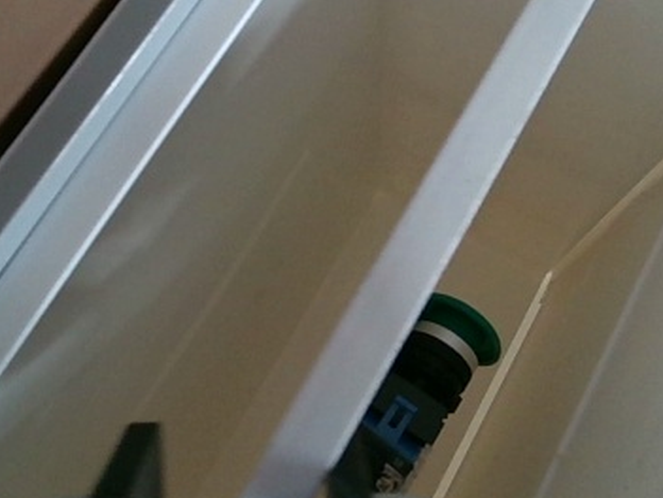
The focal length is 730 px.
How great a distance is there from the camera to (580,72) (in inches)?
10.18

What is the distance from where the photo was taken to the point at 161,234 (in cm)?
20.6

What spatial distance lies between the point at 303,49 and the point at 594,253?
186 mm

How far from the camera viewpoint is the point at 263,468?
0.429ft

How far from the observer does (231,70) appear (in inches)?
7.58

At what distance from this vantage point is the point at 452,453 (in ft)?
1.304

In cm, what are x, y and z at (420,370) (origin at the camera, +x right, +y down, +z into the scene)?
(3.1, 4.2, 26.3)

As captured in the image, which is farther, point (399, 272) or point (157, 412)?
point (157, 412)

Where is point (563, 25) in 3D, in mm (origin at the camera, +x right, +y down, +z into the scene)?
(51, -49, 159)

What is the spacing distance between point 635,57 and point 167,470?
24.7 cm

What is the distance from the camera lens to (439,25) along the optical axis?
10.59 inches

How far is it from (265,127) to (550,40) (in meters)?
0.103

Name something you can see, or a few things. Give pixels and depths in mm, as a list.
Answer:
- green button [448, 349]: 264 mm

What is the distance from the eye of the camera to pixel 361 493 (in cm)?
13.1

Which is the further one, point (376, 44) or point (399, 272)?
point (376, 44)

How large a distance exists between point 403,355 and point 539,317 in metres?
0.176

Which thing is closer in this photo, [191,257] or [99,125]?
[99,125]

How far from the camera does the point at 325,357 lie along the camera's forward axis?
5.35 inches
